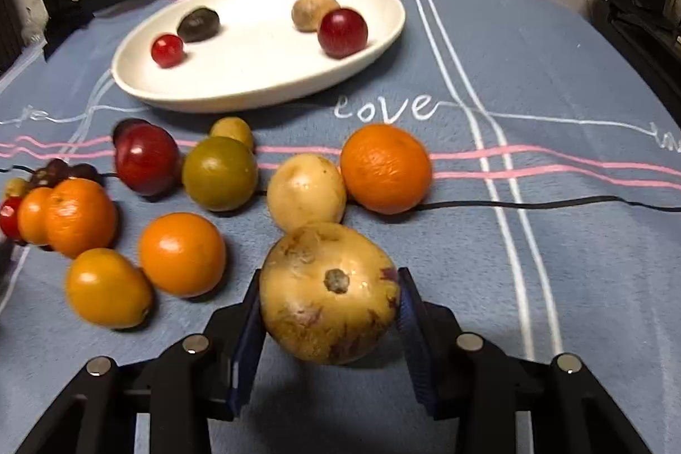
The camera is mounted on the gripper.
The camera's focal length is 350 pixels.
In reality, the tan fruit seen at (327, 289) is 4 cm wide.
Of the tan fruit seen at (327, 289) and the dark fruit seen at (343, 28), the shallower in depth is the tan fruit.
